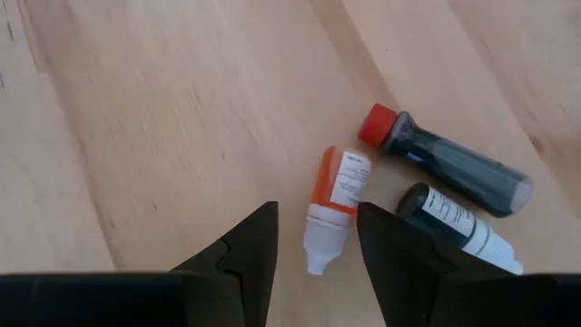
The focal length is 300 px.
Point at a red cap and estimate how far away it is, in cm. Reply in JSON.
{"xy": [378, 125], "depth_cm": 11.4}
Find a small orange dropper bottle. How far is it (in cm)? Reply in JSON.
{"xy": [334, 204], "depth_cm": 10.7}
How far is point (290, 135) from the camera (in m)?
0.128
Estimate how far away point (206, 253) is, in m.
0.067
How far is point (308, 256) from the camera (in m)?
0.110
